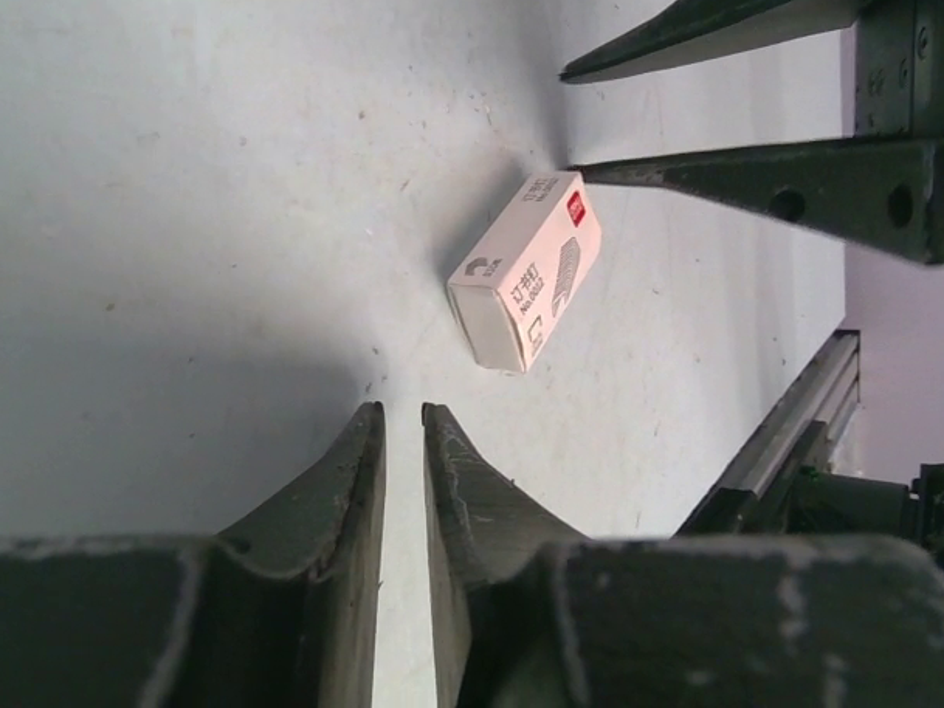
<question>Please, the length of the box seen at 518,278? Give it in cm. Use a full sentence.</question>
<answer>The object referred to as the box seen at 518,278 is roughly 5.9 cm long.</answer>
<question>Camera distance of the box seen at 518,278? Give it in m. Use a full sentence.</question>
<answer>The depth of the box seen at 518,278 is 0.166 m.</answer>
